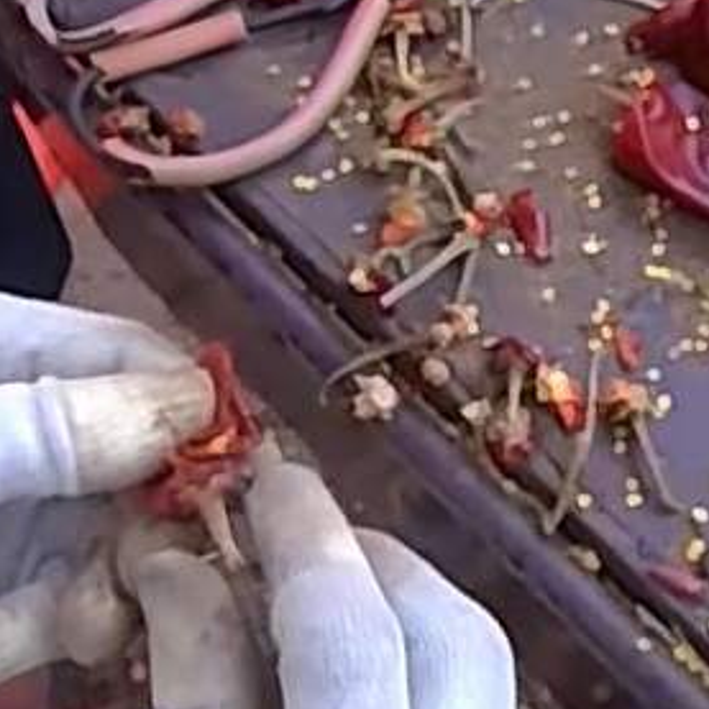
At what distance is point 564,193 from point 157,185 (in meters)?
0.122

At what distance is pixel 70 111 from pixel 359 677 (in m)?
0.249

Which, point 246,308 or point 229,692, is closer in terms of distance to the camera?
point 229,692

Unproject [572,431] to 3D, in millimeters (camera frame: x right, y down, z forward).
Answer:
(60, 21, 407)

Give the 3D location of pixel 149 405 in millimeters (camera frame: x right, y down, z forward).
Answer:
(-42, 10, 307)

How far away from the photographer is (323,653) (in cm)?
26.7

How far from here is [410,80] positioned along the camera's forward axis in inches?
17.72

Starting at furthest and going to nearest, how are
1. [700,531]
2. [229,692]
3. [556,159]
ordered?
[556,159] → [700,531] → [229,692]

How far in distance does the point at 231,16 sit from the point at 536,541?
185 millimetres

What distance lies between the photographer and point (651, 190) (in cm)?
43.5

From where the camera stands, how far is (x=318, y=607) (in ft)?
0.890

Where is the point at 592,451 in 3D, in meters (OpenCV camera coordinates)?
(0.065, 0.026, 0.407)

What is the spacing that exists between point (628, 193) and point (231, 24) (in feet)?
0.438

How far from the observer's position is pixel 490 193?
0.437 m

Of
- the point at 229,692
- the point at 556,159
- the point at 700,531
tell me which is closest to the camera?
the point at 229,692

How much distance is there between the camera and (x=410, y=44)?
0.456m

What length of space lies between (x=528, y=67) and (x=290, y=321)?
111mm

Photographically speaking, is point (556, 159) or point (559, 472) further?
point (556, 159)

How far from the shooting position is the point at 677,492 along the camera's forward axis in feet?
1.330

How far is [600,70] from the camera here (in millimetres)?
457

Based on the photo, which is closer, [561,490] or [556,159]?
[561,490]

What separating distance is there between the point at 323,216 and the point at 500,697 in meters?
0.189

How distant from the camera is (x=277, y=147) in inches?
17.33
